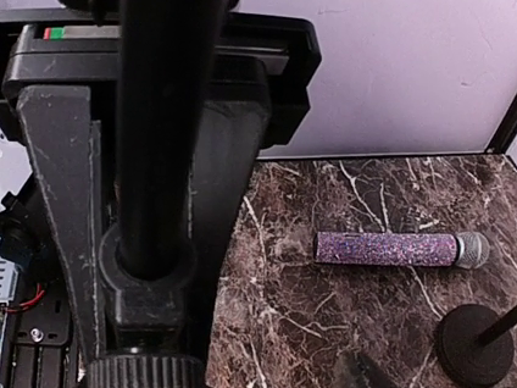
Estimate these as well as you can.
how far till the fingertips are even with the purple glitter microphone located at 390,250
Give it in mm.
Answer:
313 millimeters
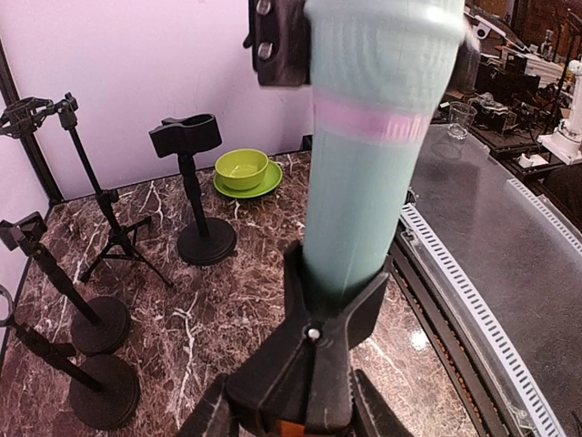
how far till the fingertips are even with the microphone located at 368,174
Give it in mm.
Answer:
22 millimeters
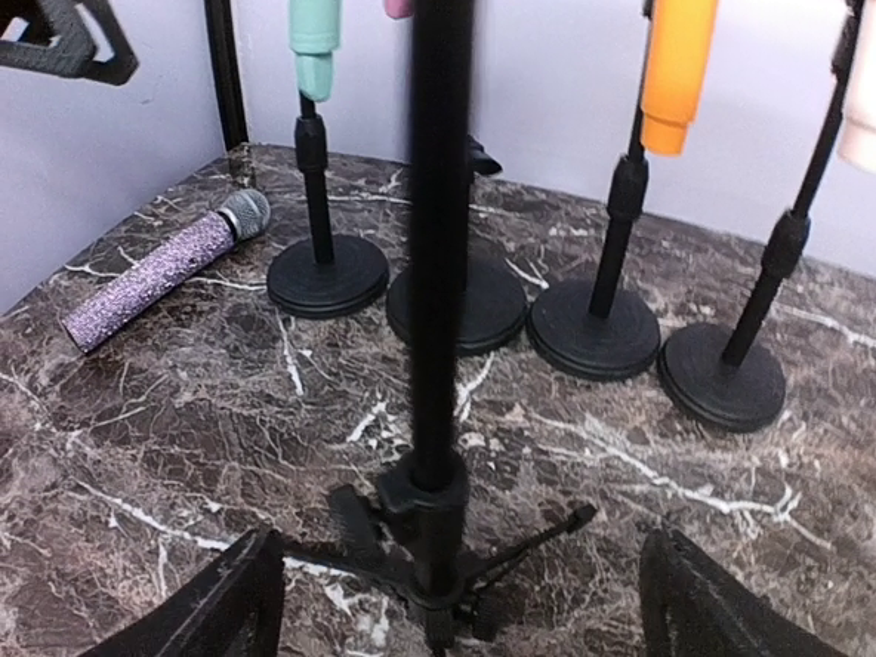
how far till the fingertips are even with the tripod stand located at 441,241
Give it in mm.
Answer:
7 millimeters
